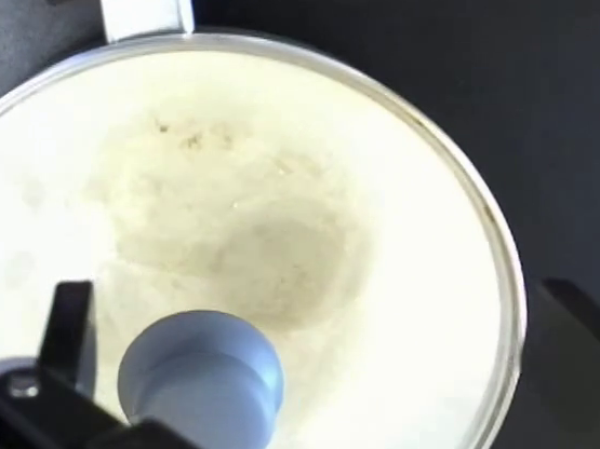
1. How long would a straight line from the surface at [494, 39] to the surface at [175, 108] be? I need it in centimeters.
My estimate is 14.9 centimeters.
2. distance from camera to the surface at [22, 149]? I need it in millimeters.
The surface at [22, 149] sits about 366 millimeters away.
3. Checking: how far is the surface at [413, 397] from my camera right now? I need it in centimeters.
Depth: 41.9 centimeters.
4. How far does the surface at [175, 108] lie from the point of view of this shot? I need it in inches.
Approximately 14.6 inches.
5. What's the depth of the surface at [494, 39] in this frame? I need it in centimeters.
Depth: 38.5 centimeters.
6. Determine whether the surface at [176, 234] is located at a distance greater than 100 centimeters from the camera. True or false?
false
